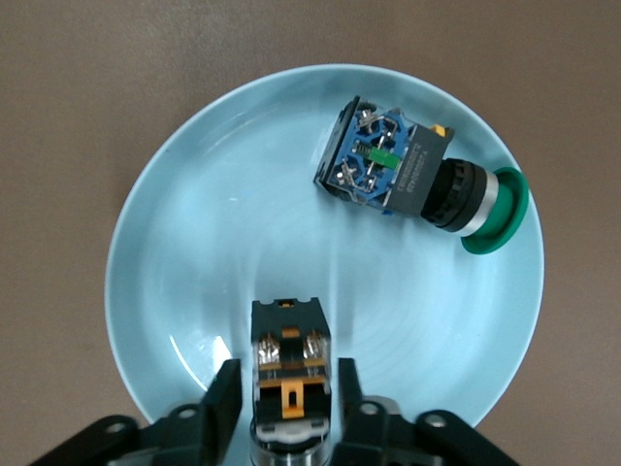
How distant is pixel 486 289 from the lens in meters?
0.183

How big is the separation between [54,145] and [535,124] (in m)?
0.210

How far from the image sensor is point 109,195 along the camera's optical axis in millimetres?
154

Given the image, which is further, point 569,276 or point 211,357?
point 569,276

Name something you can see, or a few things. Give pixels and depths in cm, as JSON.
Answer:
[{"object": "green-capped switch", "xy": [418, 175], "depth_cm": 13.8}, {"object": "orange switch", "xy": [290, 364], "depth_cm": 14.2}, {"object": "blue plate", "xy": [194, 243], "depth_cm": 15.9}]

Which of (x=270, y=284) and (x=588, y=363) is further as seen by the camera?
(x=588, y=363)

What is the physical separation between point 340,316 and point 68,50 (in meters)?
0.155

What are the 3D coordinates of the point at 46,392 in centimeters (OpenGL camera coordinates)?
(-11.7, -6.8, -16.4)

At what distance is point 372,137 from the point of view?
0.442 feet

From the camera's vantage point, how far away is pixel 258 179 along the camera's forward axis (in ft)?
0.520

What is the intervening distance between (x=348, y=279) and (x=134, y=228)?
3.65 inches

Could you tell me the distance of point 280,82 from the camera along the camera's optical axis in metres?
0.136

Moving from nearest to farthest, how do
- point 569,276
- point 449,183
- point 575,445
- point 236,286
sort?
point 449,183, point 236,286, point 569,276, point 575,445

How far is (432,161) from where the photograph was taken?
13.8cm

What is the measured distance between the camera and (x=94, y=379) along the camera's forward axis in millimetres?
166

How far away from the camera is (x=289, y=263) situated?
0.168m

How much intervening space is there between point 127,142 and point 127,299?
6.3 cm

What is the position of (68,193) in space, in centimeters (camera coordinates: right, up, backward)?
(-9.9, 1.8, -15.1)
